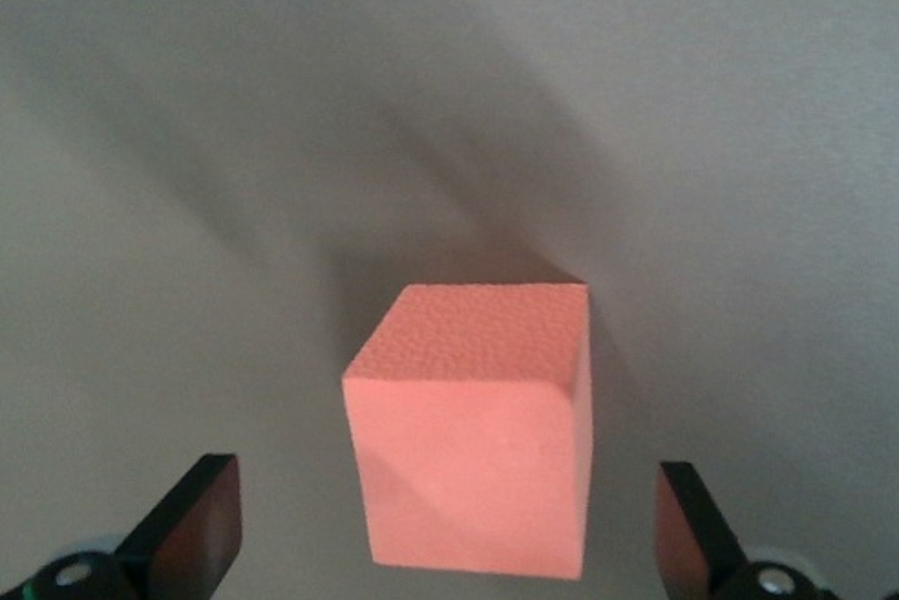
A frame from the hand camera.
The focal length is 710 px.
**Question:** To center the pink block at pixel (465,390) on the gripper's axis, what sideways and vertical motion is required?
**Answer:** Right 3 mm, up 22 mm.

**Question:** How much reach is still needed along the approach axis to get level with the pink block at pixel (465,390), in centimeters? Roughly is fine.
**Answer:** 1 centimeter.

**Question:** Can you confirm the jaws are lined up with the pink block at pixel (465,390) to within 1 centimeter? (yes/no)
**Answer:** No.

